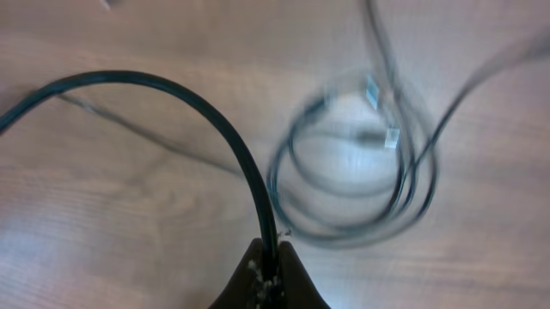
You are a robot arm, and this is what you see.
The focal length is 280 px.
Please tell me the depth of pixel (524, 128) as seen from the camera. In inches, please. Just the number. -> 10.6
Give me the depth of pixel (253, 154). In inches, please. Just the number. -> 12.1
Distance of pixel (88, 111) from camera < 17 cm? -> no
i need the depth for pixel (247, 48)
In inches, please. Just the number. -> 12.1
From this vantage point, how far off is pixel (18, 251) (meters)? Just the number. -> 0.353
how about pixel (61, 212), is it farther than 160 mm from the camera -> yes
